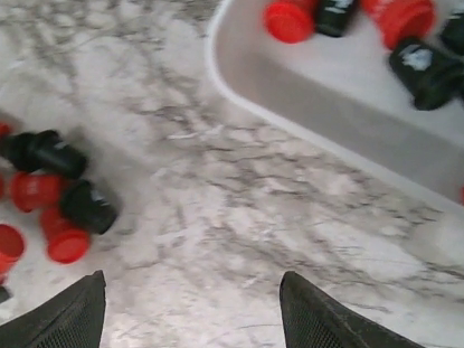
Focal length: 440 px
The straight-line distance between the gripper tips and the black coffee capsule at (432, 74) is 8 inches.
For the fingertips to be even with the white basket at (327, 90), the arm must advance 8 inches.
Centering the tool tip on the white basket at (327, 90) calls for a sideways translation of 4 inches to the right.
